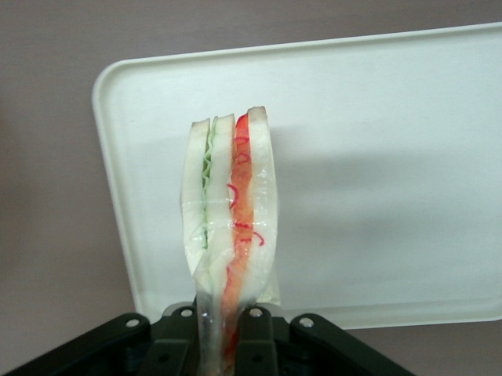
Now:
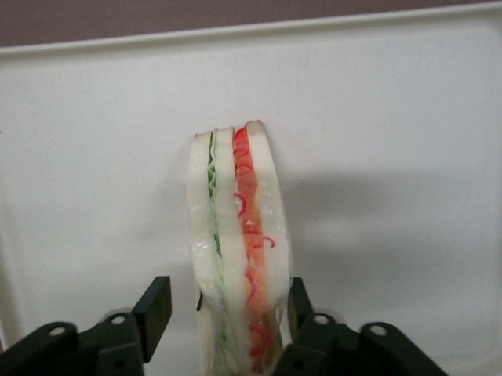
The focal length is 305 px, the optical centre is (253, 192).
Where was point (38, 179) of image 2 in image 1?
[157, 157]
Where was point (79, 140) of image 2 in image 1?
[189, 127]
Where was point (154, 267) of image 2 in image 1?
hidden
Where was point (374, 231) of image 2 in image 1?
[414, 200]
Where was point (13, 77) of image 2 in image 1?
[142, 79]
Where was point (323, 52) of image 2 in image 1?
[383, 59]
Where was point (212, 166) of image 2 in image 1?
moved
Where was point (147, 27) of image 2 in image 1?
[245, 39]
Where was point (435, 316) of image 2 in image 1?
[459, 268]
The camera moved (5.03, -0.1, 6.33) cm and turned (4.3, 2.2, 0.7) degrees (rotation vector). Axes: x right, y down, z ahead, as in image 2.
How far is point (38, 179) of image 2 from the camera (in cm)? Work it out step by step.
Match in image 1: (157, 157)
Lens distortion: small
With the camera's turn undone = (157, 157) rotated by (-4.3, -2.2, -0.7) degrees = (144, 181)
Shift in x = 144 − 38 = 106 px
Pixels from centre = 144 − 253 = -109 px
Depth = (focal length × move right − pixels from centre × move ahead) / shift = (305 × 5.03 − (-109) × 6.33) / 106 = (1534.15 − (-689.97)) / 106 = 2224.12 / 106 = 21.0 cm
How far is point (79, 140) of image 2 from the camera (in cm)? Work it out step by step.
Match in image 1: (189, 127)
Lens distortion: small
With the camera's turn undone = (189, 127) rotated by (-4.3, -2.2, -0.7) degrees = (177, 151)
Shift in x = 177 − 79 = 98 px
Pixels from centre = 177 − 253 = -76 px
Depth = (focal length × move right − pixels from centre × move ahead) / shift = (305 × 5.03 − (-76) × 6.33) / 98 = (1534.15 − (-481.08)) / 98 = 2015.23 / 98 = 20.6 cm
